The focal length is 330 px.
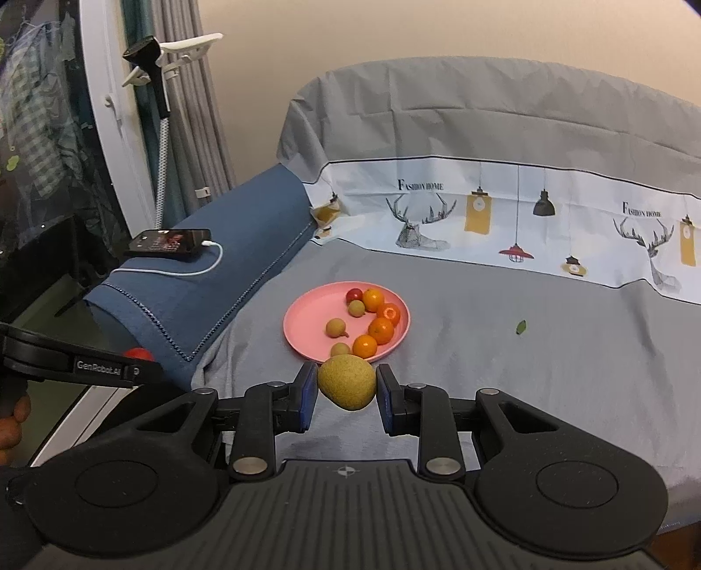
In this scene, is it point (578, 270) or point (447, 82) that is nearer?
point (578, 270)

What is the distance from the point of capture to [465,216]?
754 millimetres

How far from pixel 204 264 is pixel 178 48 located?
25.99 inches

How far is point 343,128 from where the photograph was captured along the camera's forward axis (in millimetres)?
774

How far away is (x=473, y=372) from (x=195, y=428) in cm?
42.2

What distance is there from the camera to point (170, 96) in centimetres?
72.8

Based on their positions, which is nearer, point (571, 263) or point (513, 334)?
point (513, 334)

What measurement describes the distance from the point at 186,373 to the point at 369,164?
2.120 feet

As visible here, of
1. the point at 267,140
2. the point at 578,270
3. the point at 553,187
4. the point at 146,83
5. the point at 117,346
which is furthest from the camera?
the point at 267,140

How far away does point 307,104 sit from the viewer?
2.563ft

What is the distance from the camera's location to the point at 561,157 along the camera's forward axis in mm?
625

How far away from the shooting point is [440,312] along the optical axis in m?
0.542

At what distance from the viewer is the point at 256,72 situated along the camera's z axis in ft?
3.034

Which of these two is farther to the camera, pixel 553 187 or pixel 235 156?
pixel 235 156

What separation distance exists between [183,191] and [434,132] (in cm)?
79.5

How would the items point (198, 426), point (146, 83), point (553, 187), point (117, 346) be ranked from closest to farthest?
point (198, 426) → point (117, 346) → point (553, 187) → point (146, 83)

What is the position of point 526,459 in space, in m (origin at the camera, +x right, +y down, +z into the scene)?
(0.037, 0.034, 0.054)

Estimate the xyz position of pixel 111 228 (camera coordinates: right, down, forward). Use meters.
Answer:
(-1.519, -0.417, 1.687)

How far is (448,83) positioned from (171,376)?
841mm

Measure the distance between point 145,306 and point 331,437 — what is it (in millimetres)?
306

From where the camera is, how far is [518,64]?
22.85 inches

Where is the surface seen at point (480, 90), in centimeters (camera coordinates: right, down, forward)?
(32.0, -49.0, 63.6)

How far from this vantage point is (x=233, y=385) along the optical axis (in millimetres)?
441
